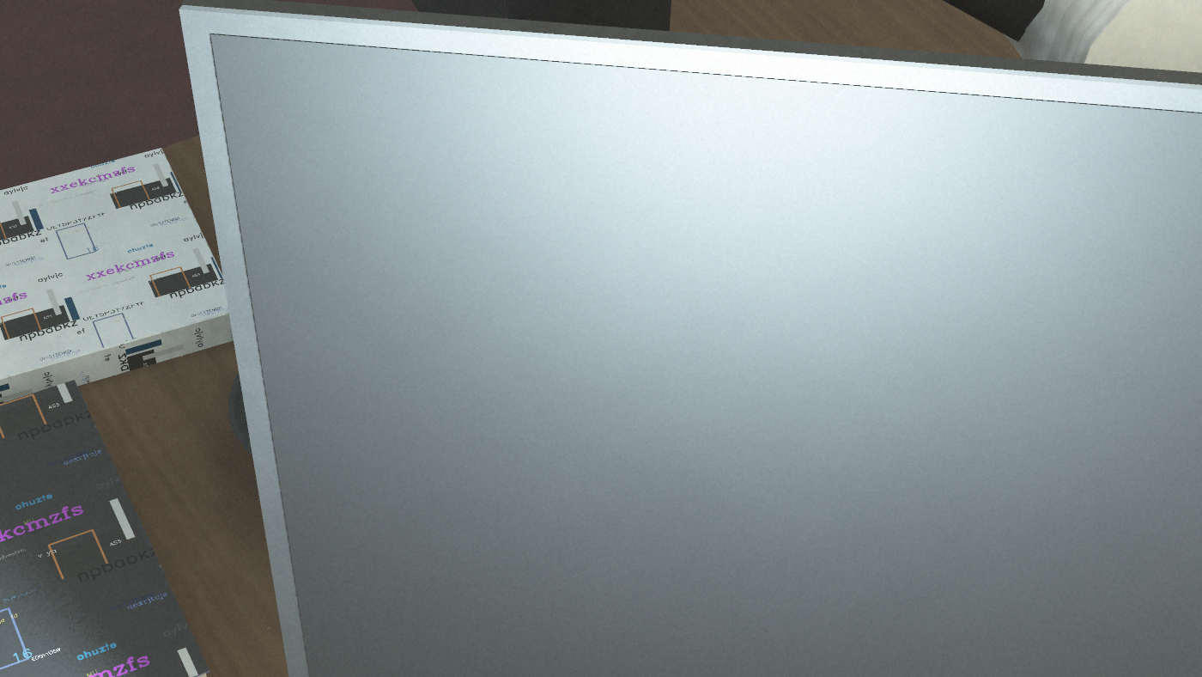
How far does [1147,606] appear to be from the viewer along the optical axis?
810mm

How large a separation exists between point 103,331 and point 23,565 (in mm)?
182

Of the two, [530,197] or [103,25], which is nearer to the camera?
[530,197]

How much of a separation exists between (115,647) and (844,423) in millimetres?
471

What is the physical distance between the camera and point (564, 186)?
0.719 metres

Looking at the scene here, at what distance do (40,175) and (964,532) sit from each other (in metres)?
1.744

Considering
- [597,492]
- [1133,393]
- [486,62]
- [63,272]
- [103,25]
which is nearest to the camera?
[486,62]

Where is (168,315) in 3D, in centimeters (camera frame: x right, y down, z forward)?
(-24.3, -1.3, 128.8)

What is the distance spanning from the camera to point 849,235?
2.348ft

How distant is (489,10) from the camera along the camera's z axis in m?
1.325

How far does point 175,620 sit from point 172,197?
339 mm

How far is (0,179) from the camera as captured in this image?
7.782ft

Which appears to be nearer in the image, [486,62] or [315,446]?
[486,62]

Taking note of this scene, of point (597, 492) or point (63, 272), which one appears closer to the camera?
point (597, 492)

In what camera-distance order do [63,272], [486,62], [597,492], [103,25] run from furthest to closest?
[103,25] > [63,272] > [597,492] > [486,62]

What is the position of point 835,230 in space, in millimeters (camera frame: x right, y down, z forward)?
(73, -34, 715)

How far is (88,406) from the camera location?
1.267 metres

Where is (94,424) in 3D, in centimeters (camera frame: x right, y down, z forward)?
(-26.7, 4.6, 121.1)

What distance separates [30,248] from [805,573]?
0.663 meters

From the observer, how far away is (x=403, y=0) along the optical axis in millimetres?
2599

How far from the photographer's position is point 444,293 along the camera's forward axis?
29.85 inches

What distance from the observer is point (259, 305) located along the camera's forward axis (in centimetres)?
77.5

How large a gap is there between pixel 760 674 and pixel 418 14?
30.8cm
